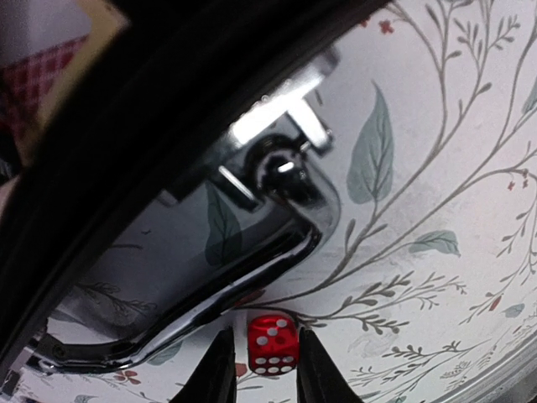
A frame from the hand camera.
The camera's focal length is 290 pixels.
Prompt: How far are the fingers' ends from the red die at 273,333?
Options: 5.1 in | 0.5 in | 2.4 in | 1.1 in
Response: 0.5 in

